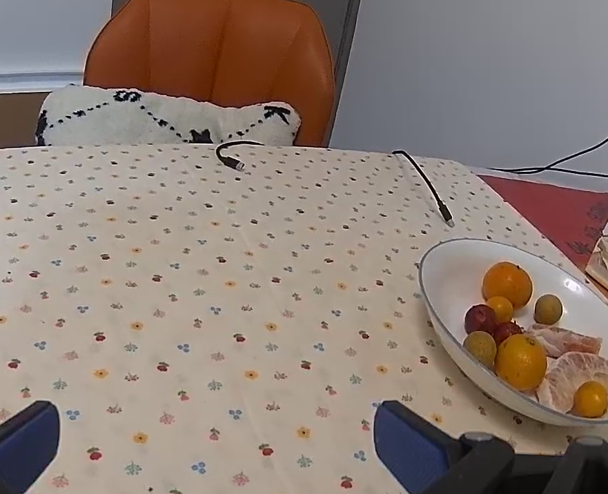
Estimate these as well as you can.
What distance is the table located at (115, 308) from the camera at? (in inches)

12.5 in

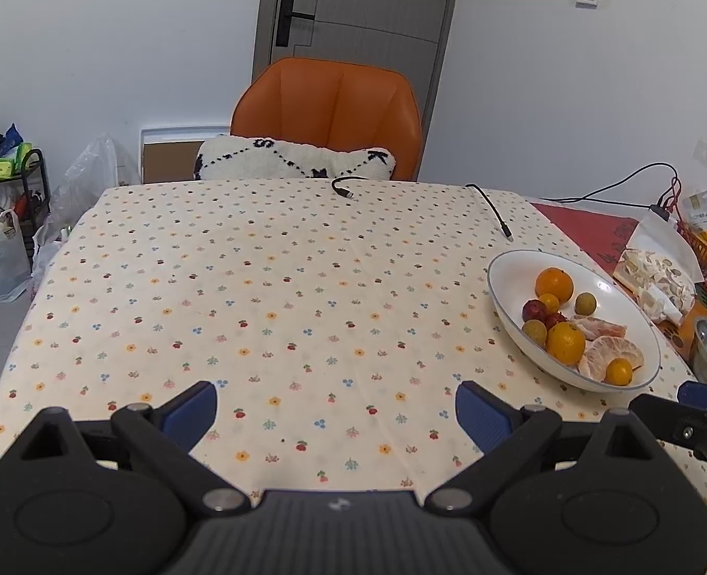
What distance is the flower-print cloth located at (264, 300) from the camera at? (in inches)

13.0 in

